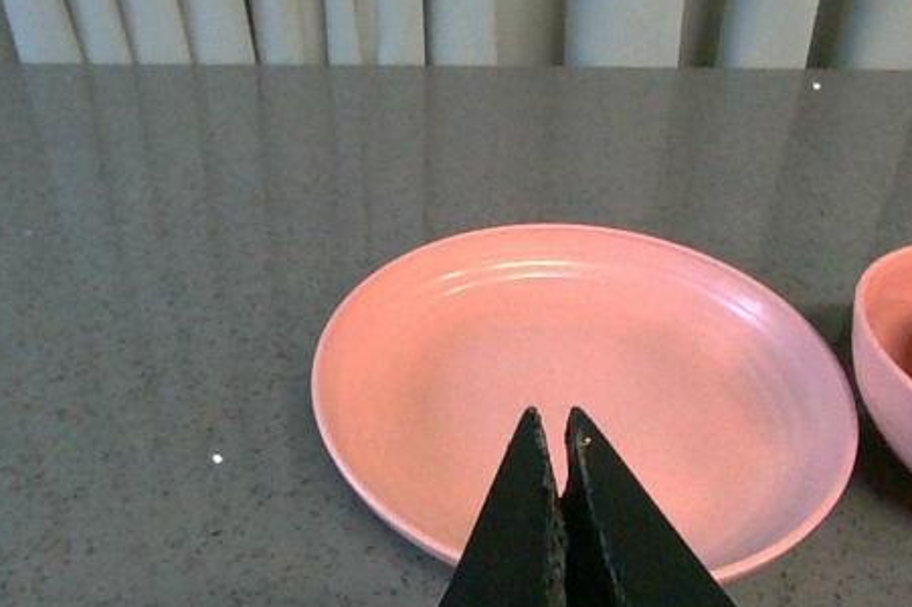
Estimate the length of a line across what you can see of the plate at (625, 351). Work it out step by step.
Real size: about 18.8 cm
Edges: (313, 380), (856, 416)
Size in pixels = sqrt((856 - 313)^2 + (416 - 380)^2) = 544 px
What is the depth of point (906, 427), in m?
0.25
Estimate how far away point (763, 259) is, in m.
0.42
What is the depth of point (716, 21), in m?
0.69
